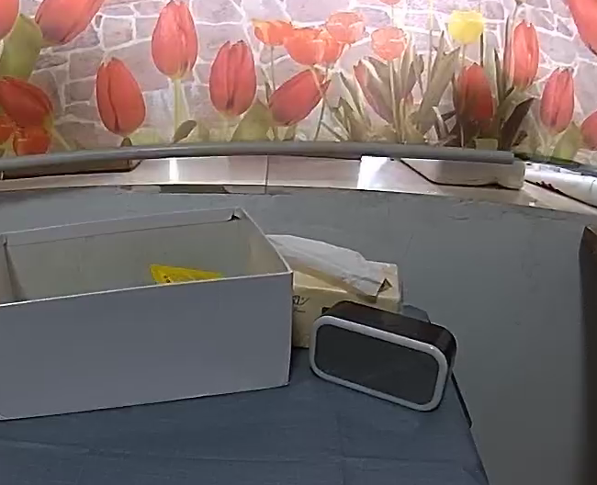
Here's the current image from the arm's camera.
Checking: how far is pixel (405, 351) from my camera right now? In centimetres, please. 50.3 centimetres
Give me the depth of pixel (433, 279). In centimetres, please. 78.8 centimetres
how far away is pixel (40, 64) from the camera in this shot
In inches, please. 25.8 inches
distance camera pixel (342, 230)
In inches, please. 30.1 inches
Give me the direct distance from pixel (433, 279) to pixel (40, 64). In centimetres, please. 59.9 centimetres
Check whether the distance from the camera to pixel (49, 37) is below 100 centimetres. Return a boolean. True
